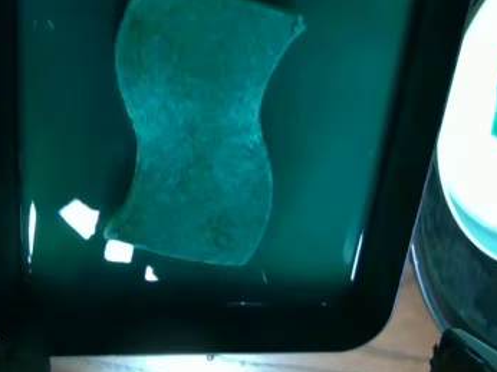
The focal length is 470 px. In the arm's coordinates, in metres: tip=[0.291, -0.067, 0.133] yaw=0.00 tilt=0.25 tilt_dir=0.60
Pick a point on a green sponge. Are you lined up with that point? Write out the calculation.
Green sponge: pixel (197, 137)
Where the gripper would land: (186, 186)
Offset right in the image ≈ 0.005 m
Offset up in the image ≈ 0.021 m
Image right, in the arm's axes = (cos(yaw), sin(yaw)) = (cos(0.00), sin(0.00)) = (1.000, 0.000)
Image up, in the arm's axes = (-sin(yaw), cos(yaw)) = (0.000, 1.000)
Move = offset right × image right + offset up × image up = 0.005 × (1.000, 0.000) + 0.021 × (0.000, 1.000) = (0.005, 0.021) m
New position = tip + move = (0.291, -0.067) + (0.005, 0.021) = (0.296, -0.046) m
Length of the move = √(0.005² + 0.021²) = 0.022 m
Lined up (within 0.02 m)? 0.022 ≥ 0.02, so no
